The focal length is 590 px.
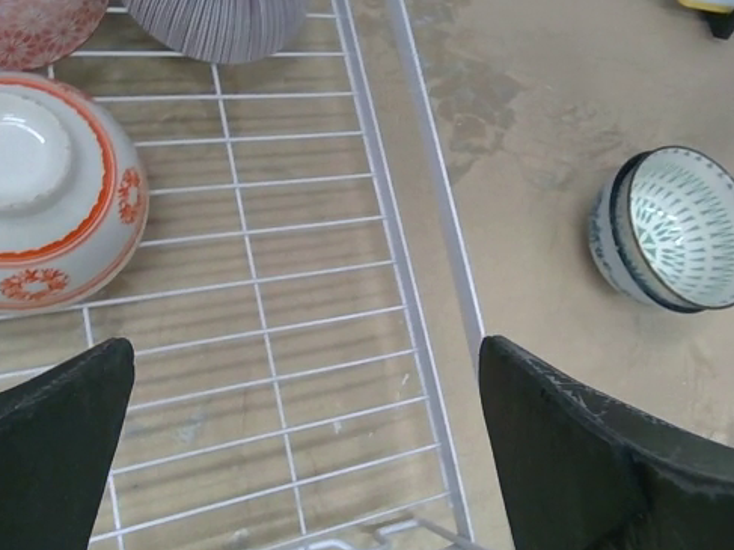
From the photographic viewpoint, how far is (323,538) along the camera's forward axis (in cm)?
34.6

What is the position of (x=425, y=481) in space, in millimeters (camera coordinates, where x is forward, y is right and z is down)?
(377, 37, 130)

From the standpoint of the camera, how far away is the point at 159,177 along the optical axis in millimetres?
341

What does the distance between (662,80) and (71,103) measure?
49.6 centimetres

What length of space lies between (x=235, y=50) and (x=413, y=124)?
150 millimetres

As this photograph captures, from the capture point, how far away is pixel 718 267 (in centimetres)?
43.4

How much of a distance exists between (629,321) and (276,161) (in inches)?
11.74

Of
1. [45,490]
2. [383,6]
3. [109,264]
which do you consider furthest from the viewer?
[383,6]

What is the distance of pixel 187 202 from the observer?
0.346 metres

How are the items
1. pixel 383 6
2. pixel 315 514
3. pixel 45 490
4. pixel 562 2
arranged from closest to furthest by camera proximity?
1. pixel 45 490
2. pixel 315 514
3. pixel 383 6
4. pixel 562 2

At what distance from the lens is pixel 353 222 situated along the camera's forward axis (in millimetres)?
385

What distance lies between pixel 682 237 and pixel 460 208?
0.586ft

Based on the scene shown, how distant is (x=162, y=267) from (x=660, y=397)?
383 mm

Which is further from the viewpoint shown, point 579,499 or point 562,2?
point 562,2

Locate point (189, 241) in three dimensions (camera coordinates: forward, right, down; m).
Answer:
(0.342, -0.106, -0.020)

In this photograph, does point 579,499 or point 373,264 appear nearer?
point 579,499

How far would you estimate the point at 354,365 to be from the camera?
37.0cm

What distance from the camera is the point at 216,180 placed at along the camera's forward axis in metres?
0.354

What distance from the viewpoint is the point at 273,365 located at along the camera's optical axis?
0.348 meters

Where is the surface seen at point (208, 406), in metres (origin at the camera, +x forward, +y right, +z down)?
(0.332, -0.090, 0.074)

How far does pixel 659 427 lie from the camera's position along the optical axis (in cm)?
9.3

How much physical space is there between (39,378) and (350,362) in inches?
10.45
